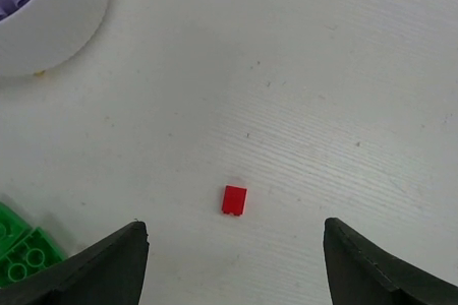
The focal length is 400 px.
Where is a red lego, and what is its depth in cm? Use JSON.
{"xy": [234, 194], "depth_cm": 29.7}
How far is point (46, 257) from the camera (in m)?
0.283
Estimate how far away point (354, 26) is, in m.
0.325
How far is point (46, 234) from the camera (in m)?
0.300
